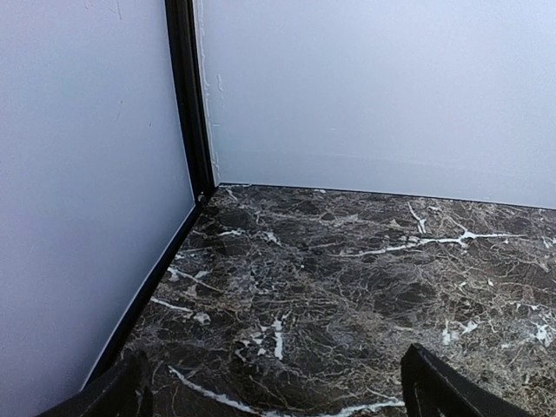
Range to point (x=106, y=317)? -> about 0.259 m
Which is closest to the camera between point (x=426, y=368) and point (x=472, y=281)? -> point (x=426, y=368)
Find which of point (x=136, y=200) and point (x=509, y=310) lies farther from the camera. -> point (x=136, y=200)
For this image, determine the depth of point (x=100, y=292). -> about 0.254 m
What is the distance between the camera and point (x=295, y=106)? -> about 0.403 m
